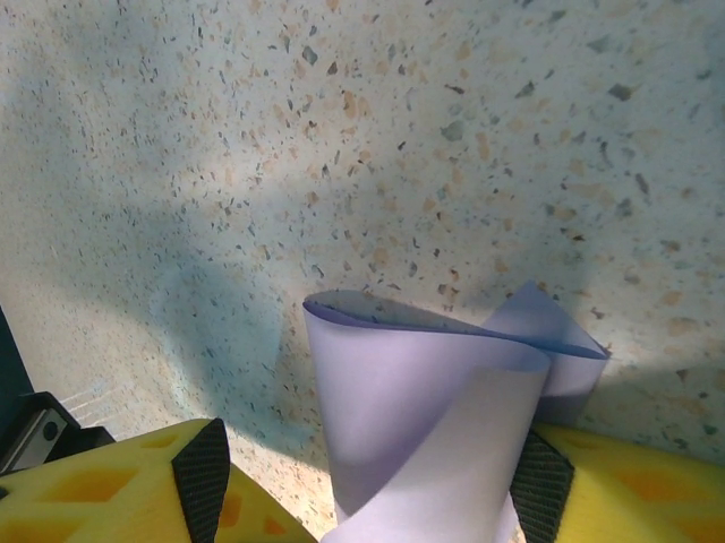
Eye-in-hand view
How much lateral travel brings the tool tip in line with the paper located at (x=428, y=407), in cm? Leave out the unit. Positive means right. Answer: 1.4
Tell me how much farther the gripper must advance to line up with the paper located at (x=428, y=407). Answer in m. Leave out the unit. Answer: 0.012
